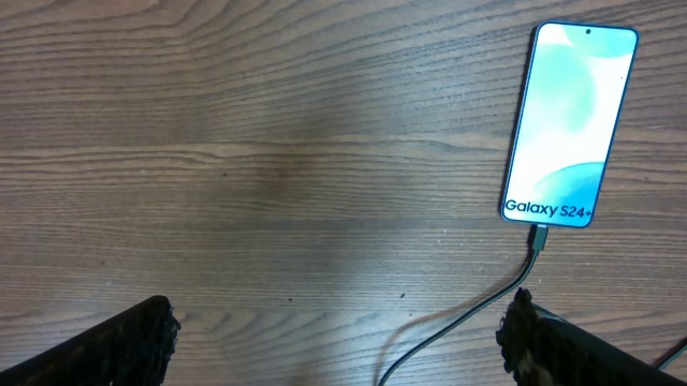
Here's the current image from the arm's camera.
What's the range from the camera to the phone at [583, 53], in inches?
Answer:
10.4 inches
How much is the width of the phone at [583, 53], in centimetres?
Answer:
7.5 centimetres
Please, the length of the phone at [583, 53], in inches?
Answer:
6.1 inches
